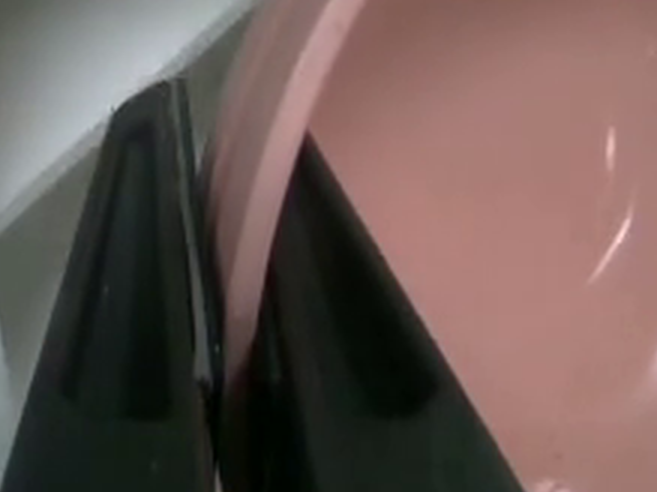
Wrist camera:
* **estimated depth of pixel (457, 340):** 157mm
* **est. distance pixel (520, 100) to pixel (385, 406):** 81mm
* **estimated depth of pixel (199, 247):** 91mm
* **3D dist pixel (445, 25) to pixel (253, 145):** 55mm
